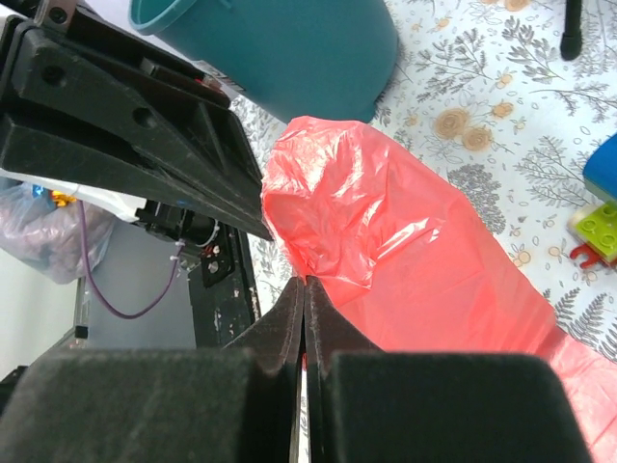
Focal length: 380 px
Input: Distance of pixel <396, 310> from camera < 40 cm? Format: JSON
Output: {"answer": true}
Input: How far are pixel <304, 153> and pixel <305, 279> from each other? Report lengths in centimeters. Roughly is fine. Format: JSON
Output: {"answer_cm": 5}
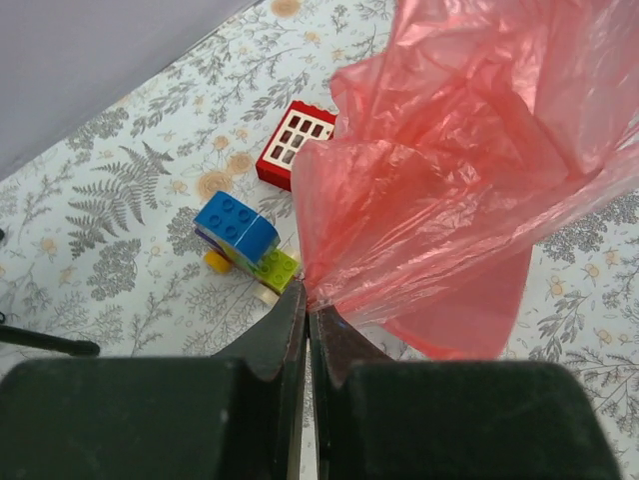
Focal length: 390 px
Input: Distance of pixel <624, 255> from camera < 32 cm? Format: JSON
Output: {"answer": false}
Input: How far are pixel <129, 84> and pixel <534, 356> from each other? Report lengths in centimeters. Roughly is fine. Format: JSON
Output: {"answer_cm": 57}
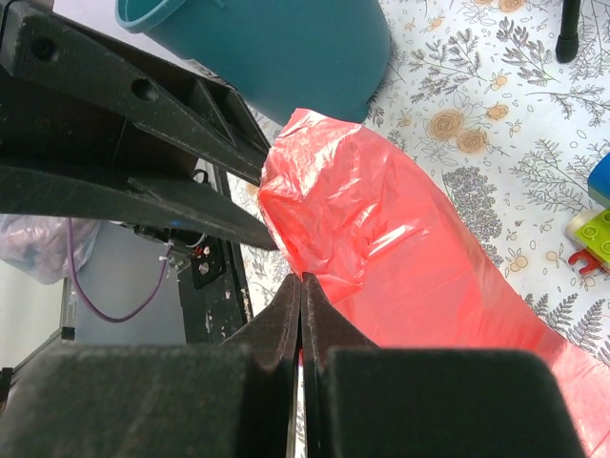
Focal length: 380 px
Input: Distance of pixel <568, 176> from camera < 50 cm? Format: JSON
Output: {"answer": true}
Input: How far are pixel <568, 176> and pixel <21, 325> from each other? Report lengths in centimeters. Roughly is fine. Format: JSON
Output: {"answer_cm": 133}
